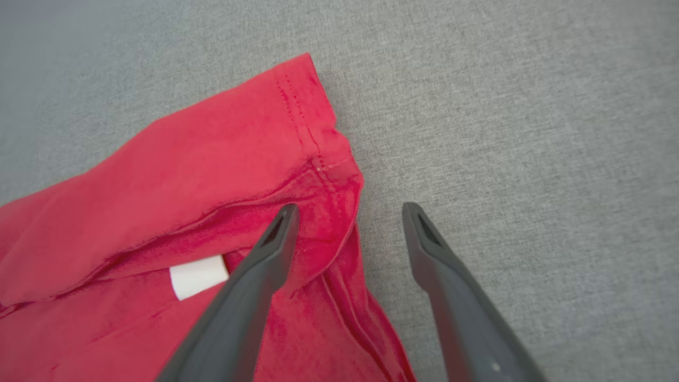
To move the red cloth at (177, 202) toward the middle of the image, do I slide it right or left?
right
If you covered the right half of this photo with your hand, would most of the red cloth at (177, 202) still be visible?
yes
